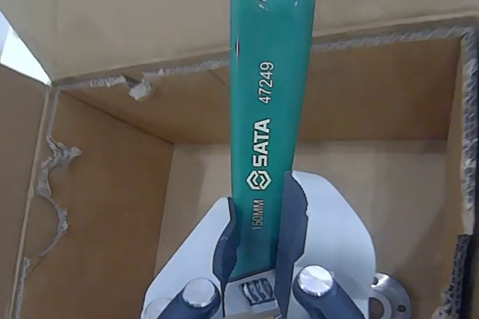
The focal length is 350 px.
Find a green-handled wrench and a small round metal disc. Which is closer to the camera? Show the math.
Green-handled wrench: pixel (265, 95), depth ≈ 10.8 cm
Small round metal disc: pixel (388, 290), depth ≈ 28.3 cm
Compare the depths: 10.8 < 28.3
Closer to the camera: green-handled wrench
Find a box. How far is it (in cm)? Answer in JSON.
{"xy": [6, 215], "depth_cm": 25.6}
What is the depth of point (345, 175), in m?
0.32
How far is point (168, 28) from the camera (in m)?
0.21
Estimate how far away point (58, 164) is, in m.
0.29
